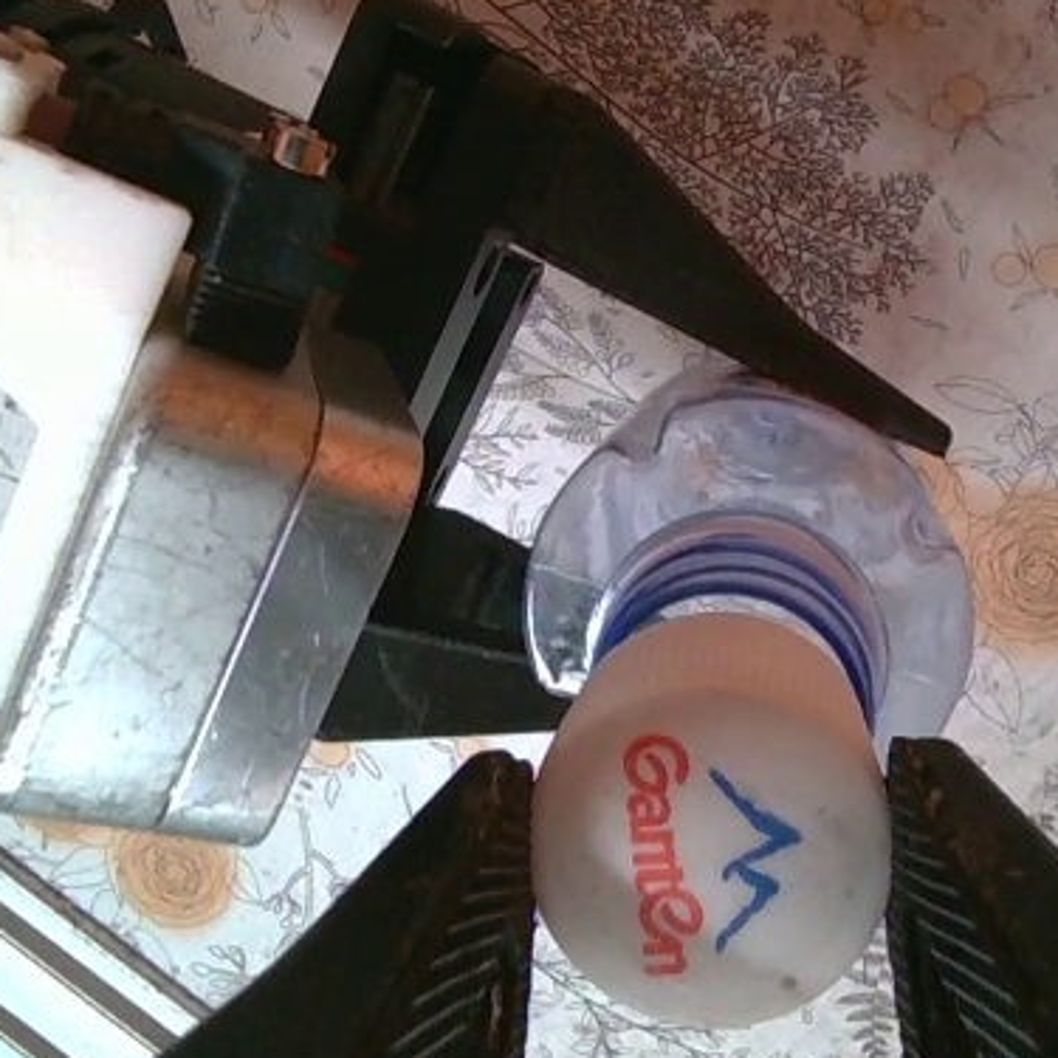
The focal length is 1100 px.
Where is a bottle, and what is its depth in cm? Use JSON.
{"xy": [749, 591], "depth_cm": 11.4}
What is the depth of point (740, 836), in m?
0.089
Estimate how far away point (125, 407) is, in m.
0.092
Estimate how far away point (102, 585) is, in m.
0.090
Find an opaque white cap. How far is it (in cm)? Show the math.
Location: (712, 816)
Edge pixels: (710, 613), (710, 1025)
Size in pixels = 1025 - 613 = 412 px
Physical size ≈ 3.4 cm
Distance = focal length × physical size / size in pixels = 1100 × 3.4 / 412 = 9.1 cm
